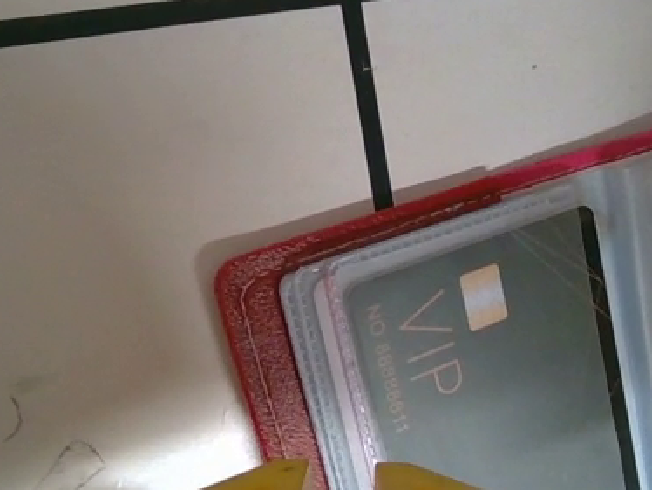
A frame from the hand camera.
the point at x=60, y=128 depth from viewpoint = 0.11 m
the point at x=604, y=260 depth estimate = 0.14 m
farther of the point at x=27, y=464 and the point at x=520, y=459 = the point at x=520, y=459
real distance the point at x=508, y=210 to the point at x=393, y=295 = 0.03 m
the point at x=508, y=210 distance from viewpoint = 0.13 m
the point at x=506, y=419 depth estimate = 0.13 m
